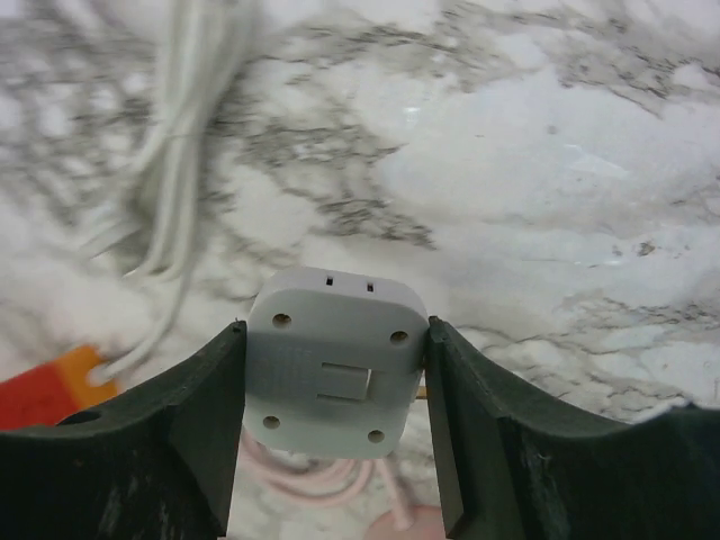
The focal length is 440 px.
distance from camera to the point at (603, 199): 21.5cm
measured depth of the point at (649, 446): 3.6cm
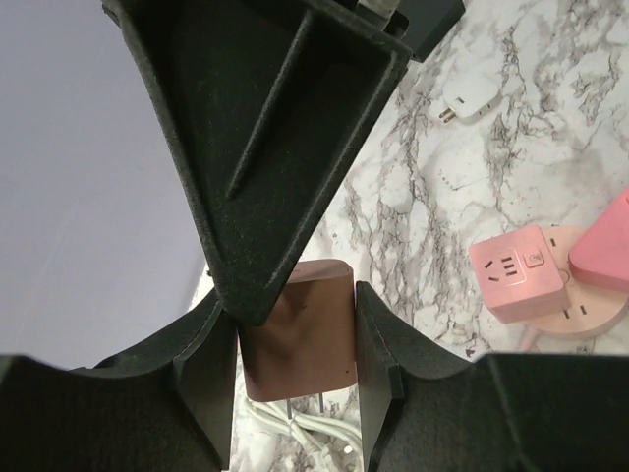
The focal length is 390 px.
distance from camera to the point at (282, 94): 9.2cm
measured depth of the point at (278, 115): 9.5cm
